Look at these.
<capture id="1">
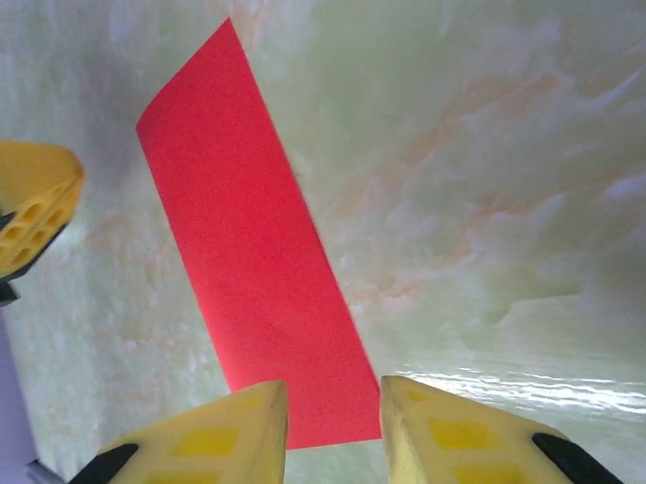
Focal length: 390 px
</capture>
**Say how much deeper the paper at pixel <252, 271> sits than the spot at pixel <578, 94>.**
about 9.4 cm

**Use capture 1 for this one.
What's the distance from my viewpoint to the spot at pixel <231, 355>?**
about 22.1 cm

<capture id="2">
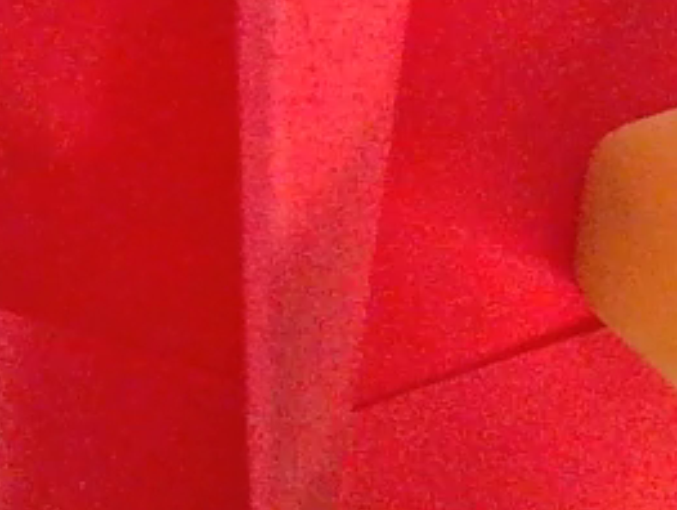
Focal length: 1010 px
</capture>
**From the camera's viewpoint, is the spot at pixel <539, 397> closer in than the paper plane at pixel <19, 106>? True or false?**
false

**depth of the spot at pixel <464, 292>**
about 9.8 cm

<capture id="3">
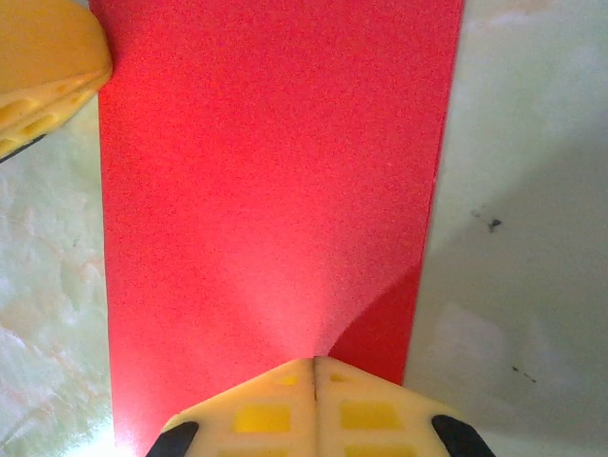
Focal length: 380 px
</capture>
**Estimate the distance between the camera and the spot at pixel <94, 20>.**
about 9.8 cm

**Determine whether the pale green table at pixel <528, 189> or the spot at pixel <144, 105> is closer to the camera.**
the pale green table at pixel <528, 189>

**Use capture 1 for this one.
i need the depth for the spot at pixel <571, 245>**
about 11.0 cm

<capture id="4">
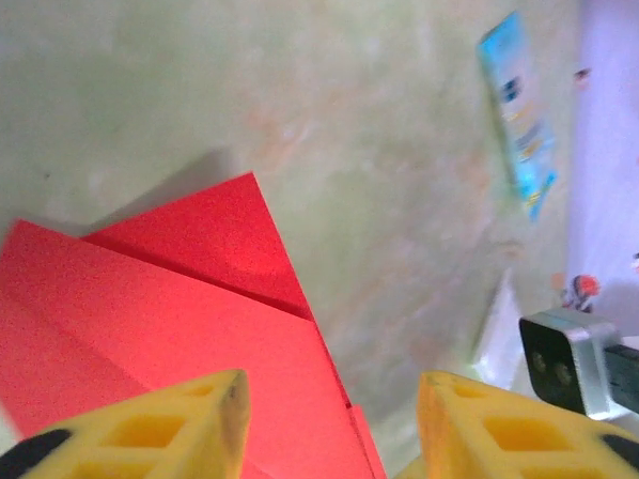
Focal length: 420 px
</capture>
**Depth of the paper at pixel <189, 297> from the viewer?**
about 14.3 cm

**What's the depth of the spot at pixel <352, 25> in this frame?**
about 20.8 cm

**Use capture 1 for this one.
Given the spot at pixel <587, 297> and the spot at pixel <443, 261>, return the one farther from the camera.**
the spot at pixel <443, 261>

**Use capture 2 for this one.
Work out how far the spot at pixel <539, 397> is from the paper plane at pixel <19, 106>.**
about 5.8 cm

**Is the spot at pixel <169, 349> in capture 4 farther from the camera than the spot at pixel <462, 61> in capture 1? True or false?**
true

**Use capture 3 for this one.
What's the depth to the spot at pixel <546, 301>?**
about 6.5 cm

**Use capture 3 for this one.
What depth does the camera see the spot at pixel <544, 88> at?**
about 5.8 cm

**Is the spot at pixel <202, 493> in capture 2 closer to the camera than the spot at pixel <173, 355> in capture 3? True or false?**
true

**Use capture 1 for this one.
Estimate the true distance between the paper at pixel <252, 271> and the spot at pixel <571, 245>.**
about 13.8 cm

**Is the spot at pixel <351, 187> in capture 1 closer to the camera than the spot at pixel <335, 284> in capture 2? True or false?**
false

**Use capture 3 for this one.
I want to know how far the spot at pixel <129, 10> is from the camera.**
about 9.7 cm

